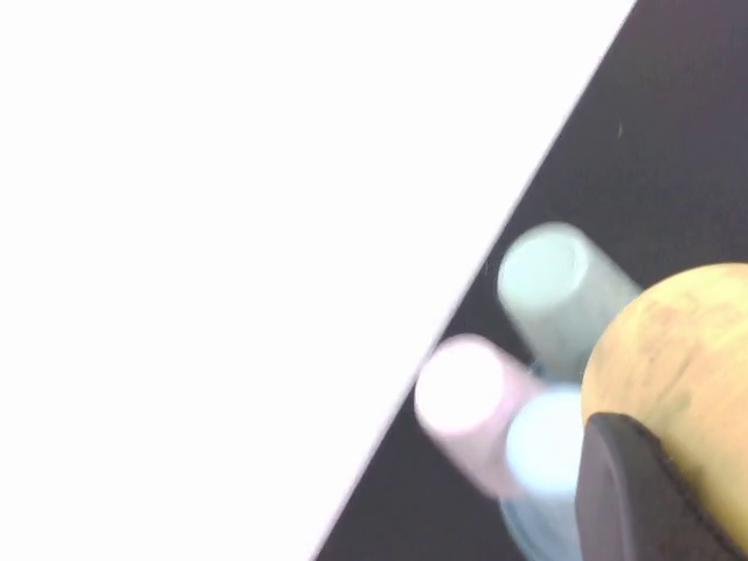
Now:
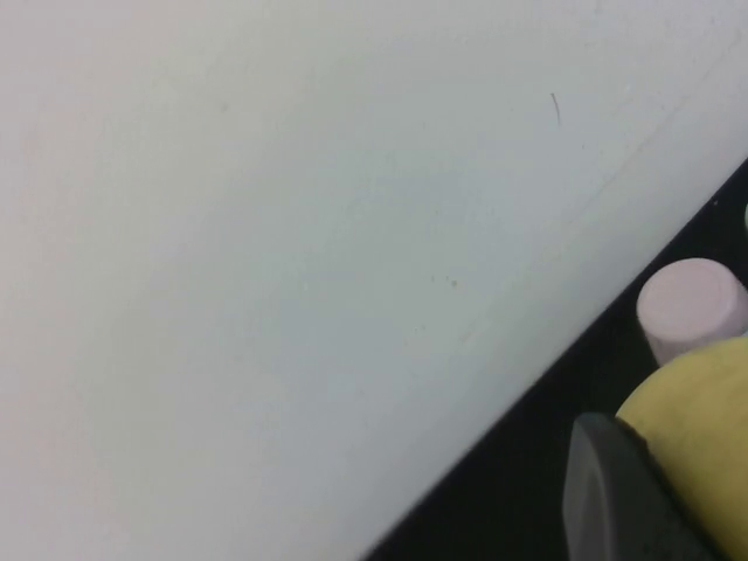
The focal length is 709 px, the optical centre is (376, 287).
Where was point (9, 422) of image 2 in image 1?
out of view
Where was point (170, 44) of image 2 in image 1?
out of view
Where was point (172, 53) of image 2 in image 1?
out of view
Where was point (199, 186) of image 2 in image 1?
out of view
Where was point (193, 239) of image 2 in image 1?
out of view
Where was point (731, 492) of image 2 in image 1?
on the gripper
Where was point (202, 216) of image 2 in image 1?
out of view
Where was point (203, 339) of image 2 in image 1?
out of view
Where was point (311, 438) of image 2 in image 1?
out of view
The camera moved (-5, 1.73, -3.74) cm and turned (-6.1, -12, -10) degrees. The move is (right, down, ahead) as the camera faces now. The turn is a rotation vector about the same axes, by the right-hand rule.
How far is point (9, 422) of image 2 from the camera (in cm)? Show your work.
Match in image 1: out of view, so can't triangulate
Depth by eye ≈ 44.3 cm
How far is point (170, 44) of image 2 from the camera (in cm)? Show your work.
Match in image 1: out of view, so can't triangulate
Depth by eye ≈ 39.4 cm
